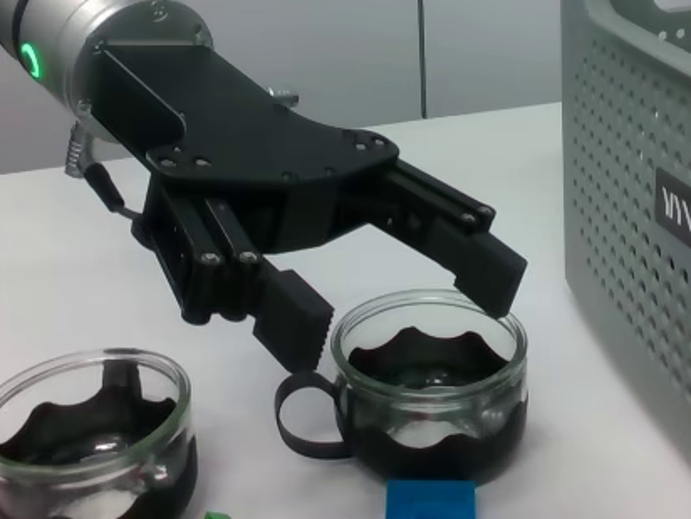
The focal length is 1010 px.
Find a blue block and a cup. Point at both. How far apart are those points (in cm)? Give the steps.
Blue block: at (438, 496), depth: about 36.3 cm
Cup: at (84, 437), depth: about 39.0 cm
Difference across the image: about 13.3 cm
Depth difference = 39.0 - 36.3 = 2.7 cm
Total distance = sqrt(difference across the image^2 + depth difference^2) = sqrt(13.3^2 + 2.7^2) = 13.6 cm
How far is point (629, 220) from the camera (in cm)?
40.2
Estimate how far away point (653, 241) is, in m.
0.384
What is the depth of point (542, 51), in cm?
86.2
